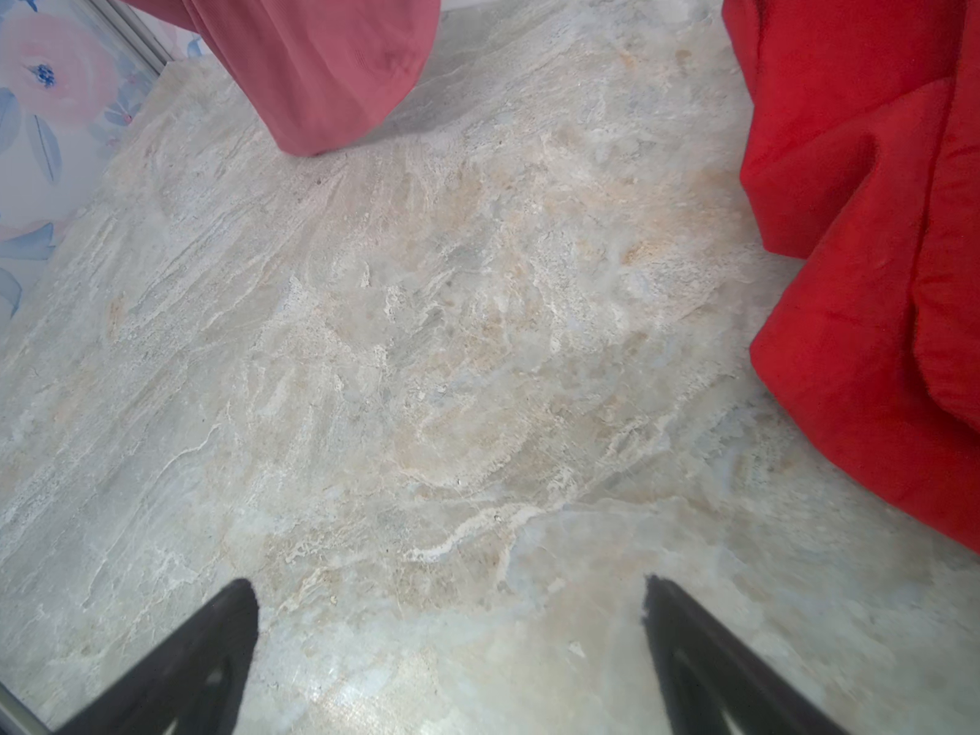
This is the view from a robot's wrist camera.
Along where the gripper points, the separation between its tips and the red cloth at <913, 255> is 0.13 meters.
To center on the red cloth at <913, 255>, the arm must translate right.
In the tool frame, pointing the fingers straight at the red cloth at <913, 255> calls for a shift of 0.21 meters right and 0.04 meters up.
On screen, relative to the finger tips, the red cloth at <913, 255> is higher.
